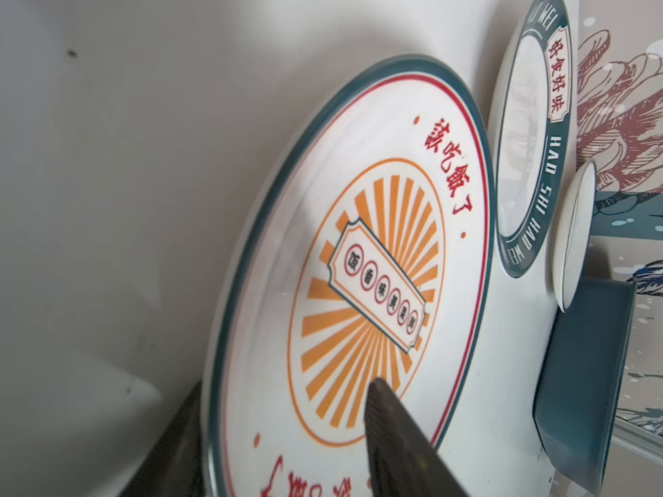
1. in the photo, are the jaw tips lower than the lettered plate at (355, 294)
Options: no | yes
yes
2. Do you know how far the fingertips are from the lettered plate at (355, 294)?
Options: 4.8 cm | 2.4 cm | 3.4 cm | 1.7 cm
4.8 cm
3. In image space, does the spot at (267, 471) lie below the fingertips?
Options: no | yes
yes
